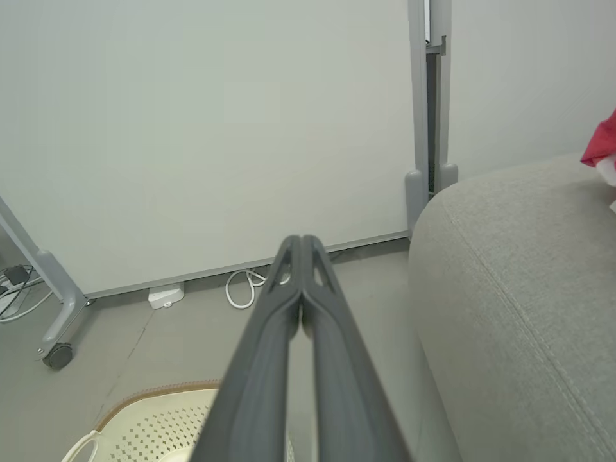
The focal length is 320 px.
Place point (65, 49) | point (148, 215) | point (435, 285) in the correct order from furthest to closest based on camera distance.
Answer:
point (148, 215) > point (65, 49) > point (435, 285)

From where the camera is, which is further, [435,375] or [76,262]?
[76,262]

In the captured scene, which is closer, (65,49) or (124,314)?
(65,49)

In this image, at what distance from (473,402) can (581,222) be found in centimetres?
19.4

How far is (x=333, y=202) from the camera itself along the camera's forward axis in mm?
749

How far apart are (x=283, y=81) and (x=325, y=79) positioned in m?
0.081

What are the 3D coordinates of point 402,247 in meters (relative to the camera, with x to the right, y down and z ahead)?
(0.261, 0.046, 0.872)

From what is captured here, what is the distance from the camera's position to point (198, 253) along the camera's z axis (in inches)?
31.93

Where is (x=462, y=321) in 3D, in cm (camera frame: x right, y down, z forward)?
(15.2, 8.9, 31.0)

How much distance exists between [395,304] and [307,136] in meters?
0.423

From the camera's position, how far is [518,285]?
26.7 centimetres

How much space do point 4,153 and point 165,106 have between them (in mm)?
390

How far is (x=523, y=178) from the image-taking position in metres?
0.384

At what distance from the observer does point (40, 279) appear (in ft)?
3.737

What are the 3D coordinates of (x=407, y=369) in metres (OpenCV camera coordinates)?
(0.185, 0.259, 0.584)

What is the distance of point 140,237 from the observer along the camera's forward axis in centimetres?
78.0

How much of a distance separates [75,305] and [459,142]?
1.069 metres

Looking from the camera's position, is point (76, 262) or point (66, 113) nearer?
point (66, 113)

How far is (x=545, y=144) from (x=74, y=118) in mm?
1015

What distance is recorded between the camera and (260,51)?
1.883 ft

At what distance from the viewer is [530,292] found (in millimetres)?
256

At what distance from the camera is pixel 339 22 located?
554 mm

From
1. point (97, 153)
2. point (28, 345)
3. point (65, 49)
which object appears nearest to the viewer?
point (65, 49)
